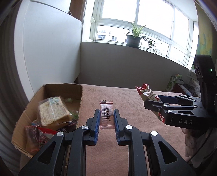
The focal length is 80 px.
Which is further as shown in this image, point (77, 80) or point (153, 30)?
point (153, 30)

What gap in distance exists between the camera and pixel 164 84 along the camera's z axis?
91.3 centimetres

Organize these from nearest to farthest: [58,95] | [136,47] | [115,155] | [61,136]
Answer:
[61,136]
[115,155]
[58,95]
[136,47]

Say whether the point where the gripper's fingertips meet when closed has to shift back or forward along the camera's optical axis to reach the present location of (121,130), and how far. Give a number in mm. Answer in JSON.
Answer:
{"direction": "back", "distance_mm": 55}

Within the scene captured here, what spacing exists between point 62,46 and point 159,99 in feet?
1.623

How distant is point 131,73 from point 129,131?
0.830 metres

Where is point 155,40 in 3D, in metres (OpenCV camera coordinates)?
(0.978, -0.994, 1.265)

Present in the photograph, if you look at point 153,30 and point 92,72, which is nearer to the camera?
point 92,72

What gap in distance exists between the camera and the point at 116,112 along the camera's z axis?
0.110 m

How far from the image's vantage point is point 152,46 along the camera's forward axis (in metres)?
0.533

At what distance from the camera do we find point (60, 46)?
347mm

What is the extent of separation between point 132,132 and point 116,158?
0.146 m

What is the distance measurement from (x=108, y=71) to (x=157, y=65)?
55.5 cm

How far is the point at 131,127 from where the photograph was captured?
78mm

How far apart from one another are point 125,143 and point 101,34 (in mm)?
1583

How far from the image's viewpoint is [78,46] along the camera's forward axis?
0.620m

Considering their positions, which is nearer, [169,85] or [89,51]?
[89,51]

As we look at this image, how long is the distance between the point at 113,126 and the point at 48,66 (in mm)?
347

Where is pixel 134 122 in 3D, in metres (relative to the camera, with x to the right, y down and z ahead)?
(0.092, 0.107, 0.252)

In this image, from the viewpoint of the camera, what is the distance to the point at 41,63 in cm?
23.2

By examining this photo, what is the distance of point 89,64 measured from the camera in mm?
783

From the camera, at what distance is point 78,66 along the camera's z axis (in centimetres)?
72.9

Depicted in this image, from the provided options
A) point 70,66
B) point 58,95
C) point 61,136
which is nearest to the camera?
point 61,136

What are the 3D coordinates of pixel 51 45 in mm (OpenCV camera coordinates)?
(-239, -194, 263)

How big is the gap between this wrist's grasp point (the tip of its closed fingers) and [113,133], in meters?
0.119

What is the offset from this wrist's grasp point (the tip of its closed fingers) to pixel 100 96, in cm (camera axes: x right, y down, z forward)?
(-2.6, -0.9, 21.4)

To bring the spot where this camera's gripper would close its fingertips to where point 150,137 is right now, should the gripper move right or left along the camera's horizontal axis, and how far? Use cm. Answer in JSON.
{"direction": "right", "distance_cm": 4.1}
